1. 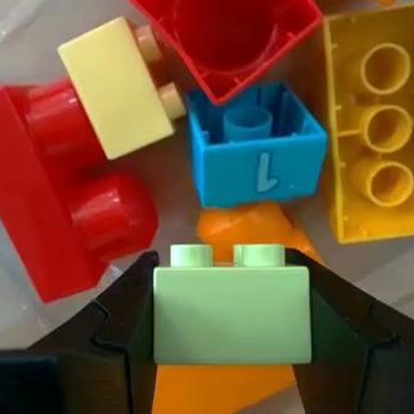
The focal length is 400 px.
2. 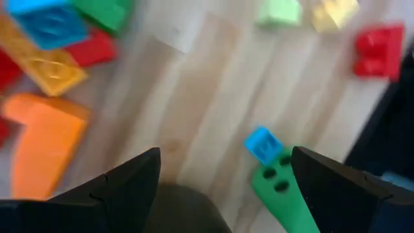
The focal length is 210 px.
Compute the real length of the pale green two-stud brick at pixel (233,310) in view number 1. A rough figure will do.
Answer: approx. 3 cm
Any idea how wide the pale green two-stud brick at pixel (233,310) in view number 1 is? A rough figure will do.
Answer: approx. 2 cm
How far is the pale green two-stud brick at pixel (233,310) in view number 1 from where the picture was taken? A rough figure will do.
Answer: approx. 8 cm
